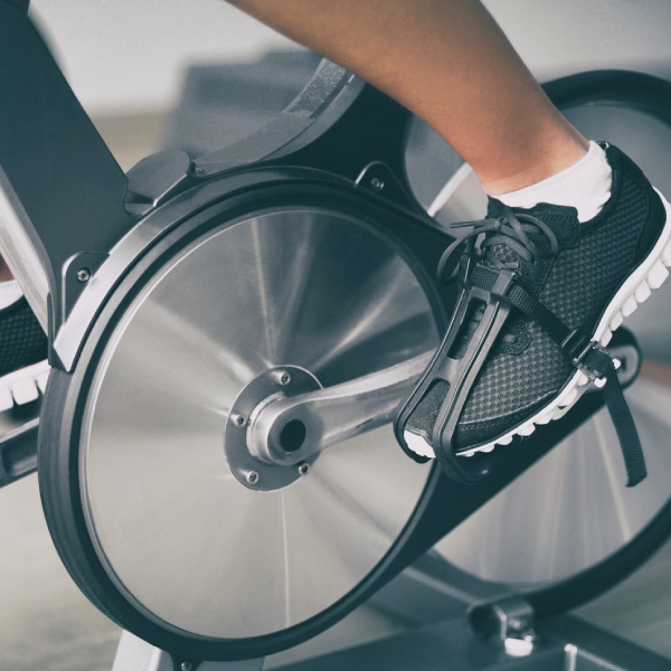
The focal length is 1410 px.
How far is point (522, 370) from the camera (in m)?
0.915
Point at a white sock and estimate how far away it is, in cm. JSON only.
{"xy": [570, 187], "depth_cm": 91.7}
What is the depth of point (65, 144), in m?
0.865
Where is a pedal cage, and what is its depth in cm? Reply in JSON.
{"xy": [459, 375], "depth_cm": 90.3}
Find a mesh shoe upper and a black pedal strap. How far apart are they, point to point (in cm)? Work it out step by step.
Mesh shoe upper: at (565, 296), depth: about 92.5 cm
Black pedal strap: at (580, 361), depth: about 92.5 cm
Gap in the image plane: about 4.4 cm
Depth gap = 92.5 - 92.5 = 0.0 cm
Distance = sqrt(gap in the image plane^2 + depth gap^2) = sqrt(4.4^2 + 0.0^2) = 4.4 cm
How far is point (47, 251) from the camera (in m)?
0.865
